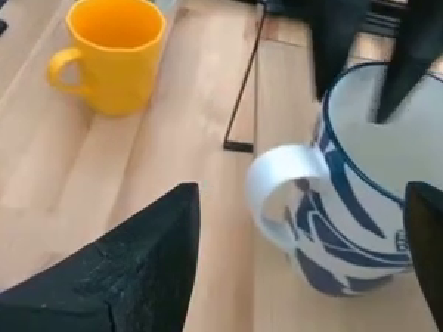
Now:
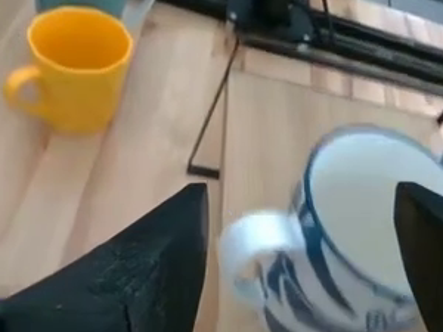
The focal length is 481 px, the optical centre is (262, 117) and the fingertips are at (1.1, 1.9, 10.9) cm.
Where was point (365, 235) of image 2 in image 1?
[392, 159]
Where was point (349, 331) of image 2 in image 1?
[378, 256]
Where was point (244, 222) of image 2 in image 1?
[267, 157]
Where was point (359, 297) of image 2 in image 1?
[386, 216]
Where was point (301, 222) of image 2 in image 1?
[323, 150]
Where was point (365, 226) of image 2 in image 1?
[393, 151]
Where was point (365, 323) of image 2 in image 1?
[394, 245]
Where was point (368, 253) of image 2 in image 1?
[392, 173]
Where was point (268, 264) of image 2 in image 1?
[295, 204]
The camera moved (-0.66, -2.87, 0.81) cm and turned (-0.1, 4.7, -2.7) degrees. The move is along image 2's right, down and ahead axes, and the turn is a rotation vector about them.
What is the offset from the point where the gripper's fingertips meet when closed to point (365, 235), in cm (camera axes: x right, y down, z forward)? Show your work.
Match in image 1: (392, 159)
Lens distortion: small
With the camera's turn undone = (392, 159) rotated by (0.1, -4.7, 2.7) degrees = (348, 162)
Disparity in y = 162 - 235 = -73 px
Pixels from centre = 162 - 117 = 45 px
Depth = (focal length · move down - pixels from centre · move ahead) / disparity = (481 · (-2.87) - 45 · 0.81) / (-73) = (-1380.47 - 36.45) / (-73) = -1416.92 / (-73) = 19.4 cm
Right of the camera = (x - centre x) · depth / focal length = (365 - 262) · 19.4 / 481 = 4.2 cm
Down from the camera = (y - centre y) · depth / focal length = (235 - 117) · 19.4 / 481 = 4.8 cm
From the fingertips = (right, down, depth) - fingertips = (4.2, 4.8, 19.4) - (1.1, 1.9, 10.9) = (3.1, 2.9, 8.5) cm
Between the fingers? no
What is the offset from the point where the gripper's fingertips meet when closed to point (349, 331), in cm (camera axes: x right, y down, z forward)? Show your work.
Match in image 1: (378, 256)
Lens distortion: small
With the camera's turn undone = (378, 256) rotated by (0.1, -4.7, 2.7) degrees = (330, 257)
Disparity in y = 257 - 331 = -74 px
Pixels from centre = 257 - 117 = 140 px
Depth = (focal length · move down - pixels from centre · move ahead) / disparity = (481 · (-2.87) - 140 · 0.81) / (-74) = (-1380.47 - 113.4) / (-74) = -1493.87 / (-74) = 20.2 cm
Right of the camera = (x - centre x) · depth / focal length = (349 - 262) · 20.2 / 481 = 3.7 cm
Down from the camera = (y - centre y) · depth / focal length = (331 - 117) · 20.2 / 481 = 9.0 cm
From the fingertips = (right, down, depth) - fingertips = (3.7, 9.0, 20.2) - (1.1, 1.9, 10.9) = (2.6, 7.1, 9.3) cm
Between the fingers? no
